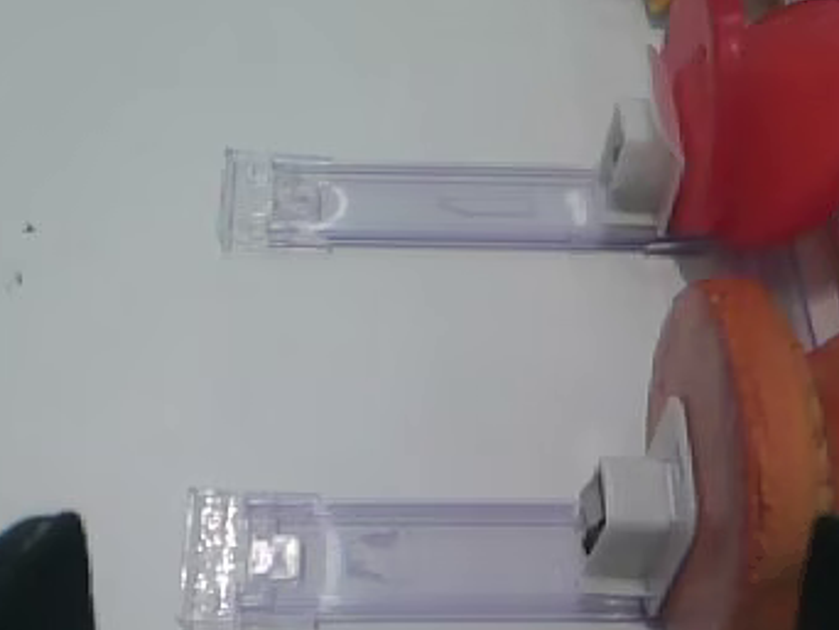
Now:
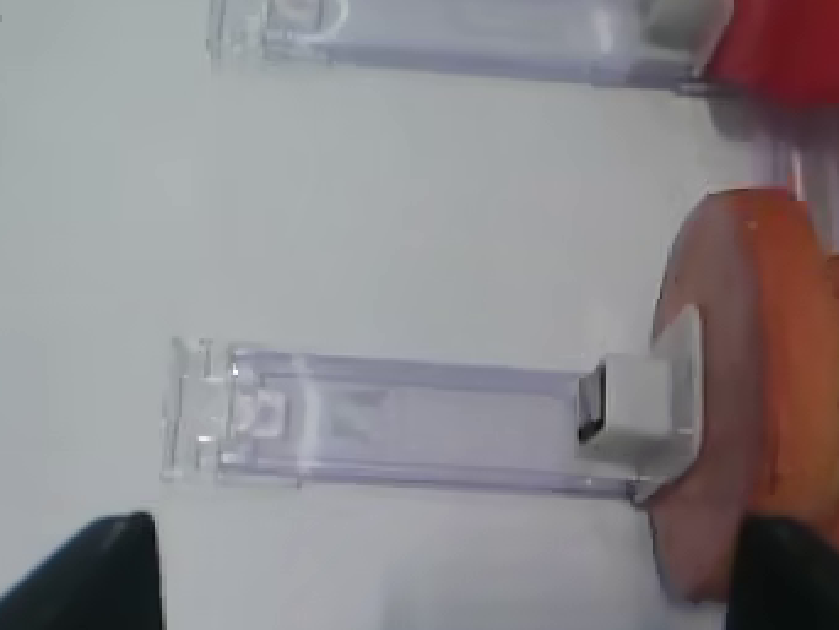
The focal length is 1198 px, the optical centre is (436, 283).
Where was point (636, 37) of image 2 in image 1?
[604, 207]
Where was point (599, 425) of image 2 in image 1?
[601, 526]
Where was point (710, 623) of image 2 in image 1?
out of view
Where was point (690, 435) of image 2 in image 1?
[686, 519]
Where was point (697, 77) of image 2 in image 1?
[662, 236]
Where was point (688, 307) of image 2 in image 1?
[671, 400]
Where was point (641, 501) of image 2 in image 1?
[654, 615]
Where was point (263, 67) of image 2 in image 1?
[269, 254]
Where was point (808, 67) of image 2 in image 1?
[758, 207]
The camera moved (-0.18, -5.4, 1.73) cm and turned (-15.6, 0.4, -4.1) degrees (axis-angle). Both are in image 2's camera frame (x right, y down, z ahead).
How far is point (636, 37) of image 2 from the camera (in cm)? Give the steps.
In image 1: (604, 207)
Lens distortion: small
With the camera's turn undone = (604, 207) rotated by (15.6, -0.4, 4.1) degrees = (622, -121)
Disparity in y = -121 − 37 = -158 px
Pixels from centre = -121 − 283 = -404 px
Depth = (focal length × move down − pixels from centre × move ahead) ÷ disparity = (1198 × (-5.4) − (-404) × 1.73) ÷ (-158) = (-6469.2 − (-698.92)) ÷ (-158) = -5770.28 ÷ (-158) = 36.5 cm
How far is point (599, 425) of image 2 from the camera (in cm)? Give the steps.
In image 1: (601, 526)
Lens distortion: small
With the camera's turn undone = (601, 526) rotated by (15.6, -0.4, 4.1) degrees = (584, 207)
Disparity in y = 207 − 425 = -218 px
Pixels from centre = 207 − 283 = -76 px
Depth = (focal length × move down − pixels from centre × move ahead) ÷ disparity = (1198 × (-5.4) − (-76) × 1.73) ÷ (-218) = (-6469.2 − (-131.48)) ÷ (-218) = -6337.72 ÷ (-218) = 29.1 cm
